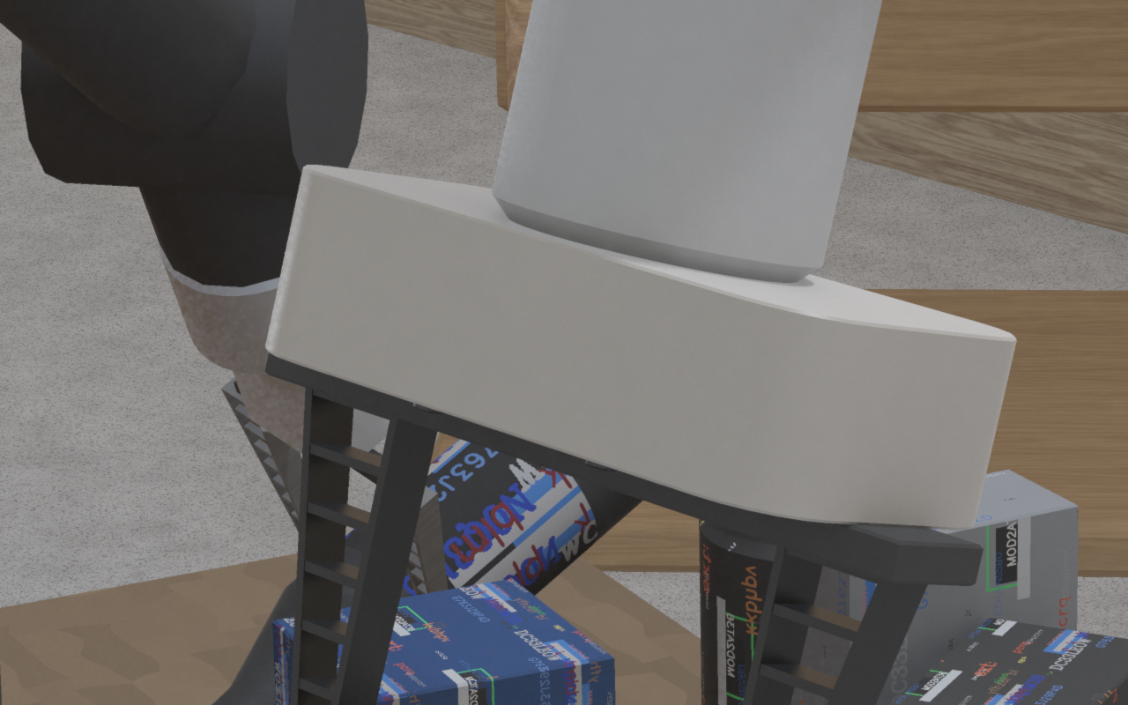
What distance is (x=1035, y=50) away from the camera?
274.0 cm

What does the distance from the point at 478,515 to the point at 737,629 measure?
0.330 ft

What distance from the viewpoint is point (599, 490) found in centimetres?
166.9

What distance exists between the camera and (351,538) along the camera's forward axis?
5.419ft

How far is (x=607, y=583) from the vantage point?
1.938 m

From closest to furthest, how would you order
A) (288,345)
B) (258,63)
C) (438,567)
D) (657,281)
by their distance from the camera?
(657,281) < (288,345) < (258,63) < (438,567)

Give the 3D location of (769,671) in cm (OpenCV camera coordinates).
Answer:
(2.9, 4.5, 65.9)

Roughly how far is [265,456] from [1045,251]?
9.514 ft

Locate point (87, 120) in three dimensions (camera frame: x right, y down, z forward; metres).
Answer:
(-0.147, -0.072, 1.445)

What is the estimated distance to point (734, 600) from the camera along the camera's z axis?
162.3 cm

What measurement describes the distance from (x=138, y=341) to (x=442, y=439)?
5.720 feet

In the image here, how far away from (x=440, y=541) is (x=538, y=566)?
80mm

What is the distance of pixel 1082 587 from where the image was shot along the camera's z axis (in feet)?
11.877

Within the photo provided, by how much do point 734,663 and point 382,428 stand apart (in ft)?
0.514

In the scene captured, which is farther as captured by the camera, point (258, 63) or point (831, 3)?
point (258, 63)

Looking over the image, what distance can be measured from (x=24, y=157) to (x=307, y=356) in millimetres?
4243

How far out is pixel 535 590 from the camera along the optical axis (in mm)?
1669

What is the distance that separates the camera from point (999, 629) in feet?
4.821

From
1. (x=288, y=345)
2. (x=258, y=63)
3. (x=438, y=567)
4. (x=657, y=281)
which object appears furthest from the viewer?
(x=438, y=567)

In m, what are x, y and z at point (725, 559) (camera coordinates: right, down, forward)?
(0.056, 0.071, 1.622)

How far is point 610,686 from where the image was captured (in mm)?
1302
